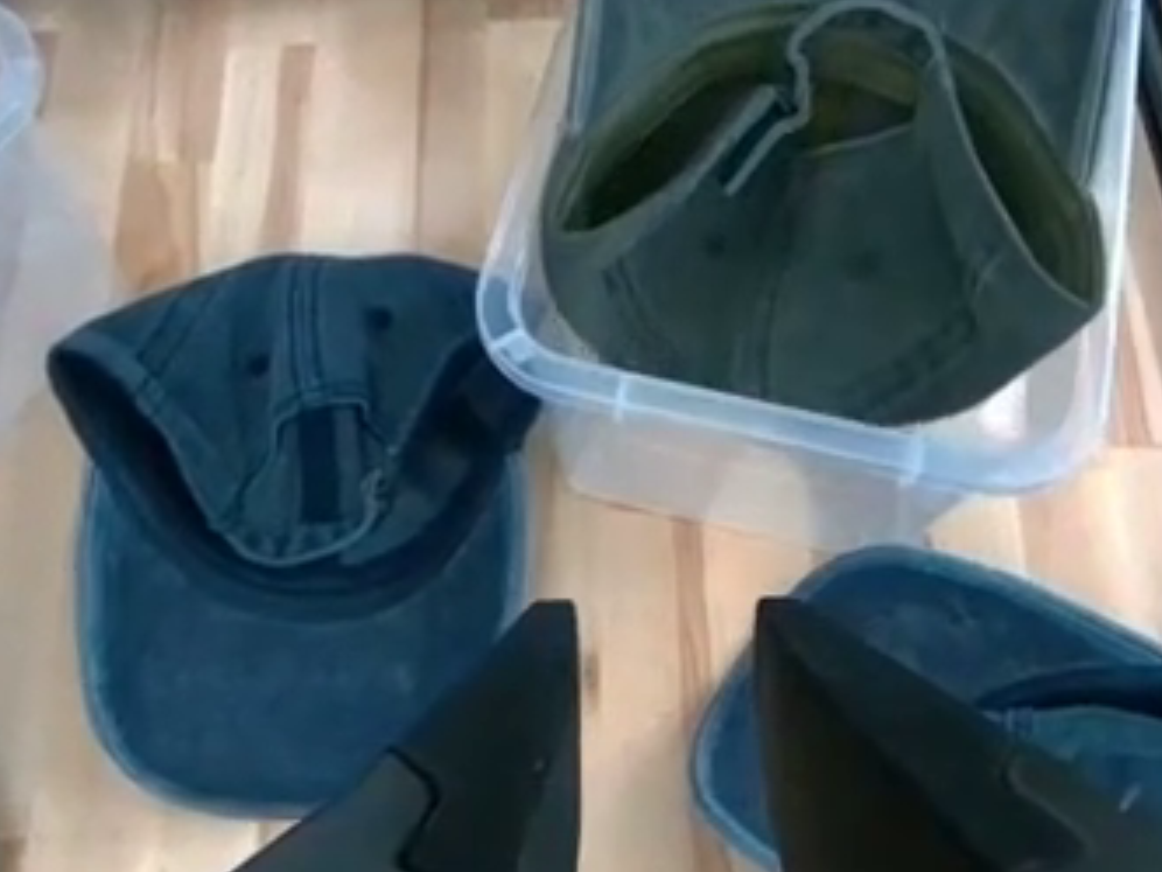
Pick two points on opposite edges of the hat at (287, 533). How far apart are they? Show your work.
Actual size ≈ 16.4 cm
Opposite edges: (77, 556), (522, 509)
Apparent size = √((522 - 77)² + (556 - 509)²) = 447 px
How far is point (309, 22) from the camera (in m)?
0.576
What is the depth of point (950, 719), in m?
0.079
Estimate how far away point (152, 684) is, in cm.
41.8
